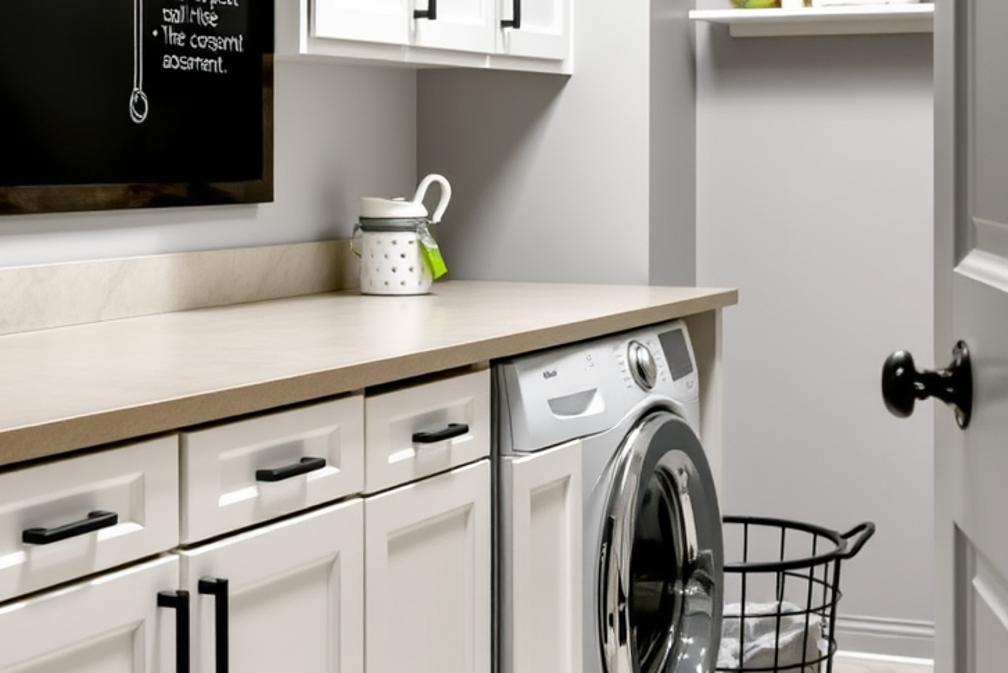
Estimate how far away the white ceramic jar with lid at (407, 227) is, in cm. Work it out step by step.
Edge pixels: (426, 175), (425, 293)
Physical size ≈ 21.9 cm
Size in the image = sqrt((426 - 425)^2 + (293 - 175)^2) = 118 px
Focal length ≈ 1920 px
Depth = focal length * physical size / size in the image = 1920 * 21.9 / 118 = 356.3 cm
